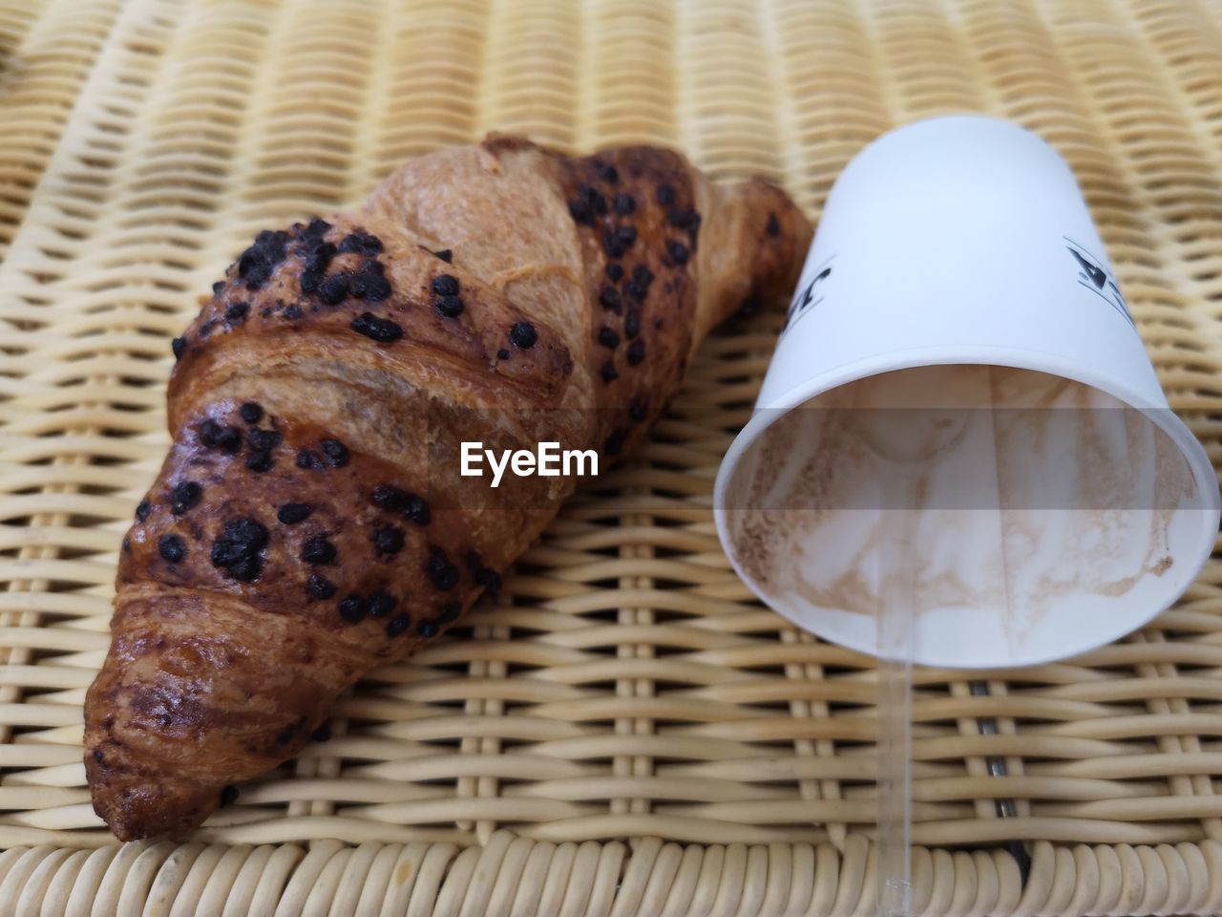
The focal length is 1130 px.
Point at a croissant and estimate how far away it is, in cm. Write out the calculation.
Position in the image: (383, 429)
Edge pixels: (84, 762), (671, 156)
Span in pixels = sqrt((671 - 84)^2 + (762 - 156)^2) = 844 px
True span ≈ 13.5 cm
Distance from the camera = focal length * true span / span in pixels = 1130 * 13.5 / 844 = 18.1 cm
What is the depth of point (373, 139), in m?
0.270
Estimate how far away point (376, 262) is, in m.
0.181
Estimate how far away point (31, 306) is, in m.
0.237
